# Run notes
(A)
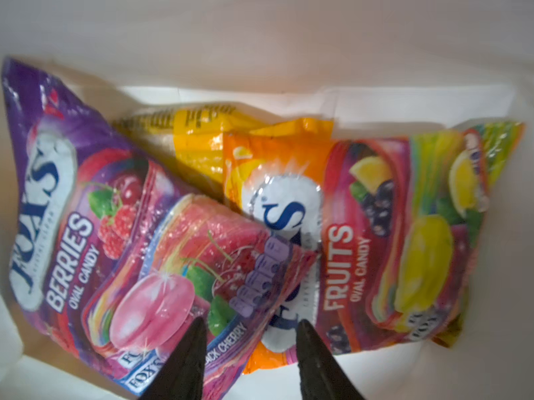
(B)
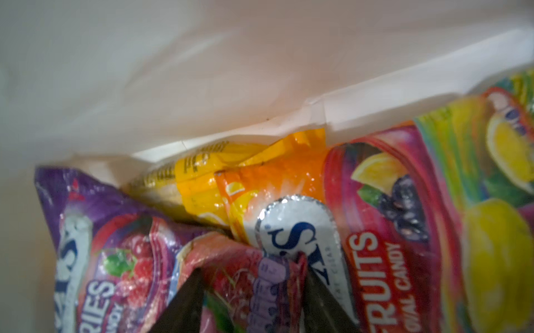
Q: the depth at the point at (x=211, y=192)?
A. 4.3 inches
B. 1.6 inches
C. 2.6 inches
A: A. 4.3 inches
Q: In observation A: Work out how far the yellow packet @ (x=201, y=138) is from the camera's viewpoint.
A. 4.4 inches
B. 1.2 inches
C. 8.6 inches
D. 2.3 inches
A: A. 4.4 inches
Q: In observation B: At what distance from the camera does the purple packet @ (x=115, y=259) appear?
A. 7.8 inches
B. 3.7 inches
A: B. 3.7 inches
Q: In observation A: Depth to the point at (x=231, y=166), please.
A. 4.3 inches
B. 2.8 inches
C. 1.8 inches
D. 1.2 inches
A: A. 4.3 inches
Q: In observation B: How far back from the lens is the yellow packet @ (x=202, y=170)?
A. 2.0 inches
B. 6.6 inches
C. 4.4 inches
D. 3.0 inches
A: C. 4.4 inches
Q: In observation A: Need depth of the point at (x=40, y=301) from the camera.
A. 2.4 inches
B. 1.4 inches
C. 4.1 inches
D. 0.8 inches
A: C. 4.1 inches
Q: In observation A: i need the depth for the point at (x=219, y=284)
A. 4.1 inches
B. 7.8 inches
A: A. 4.1 inches
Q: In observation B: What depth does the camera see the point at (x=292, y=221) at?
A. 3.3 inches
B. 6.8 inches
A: A. 3.3 inches
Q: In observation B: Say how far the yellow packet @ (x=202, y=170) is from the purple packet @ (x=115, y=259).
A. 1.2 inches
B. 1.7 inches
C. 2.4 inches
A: C. 2.4 inches
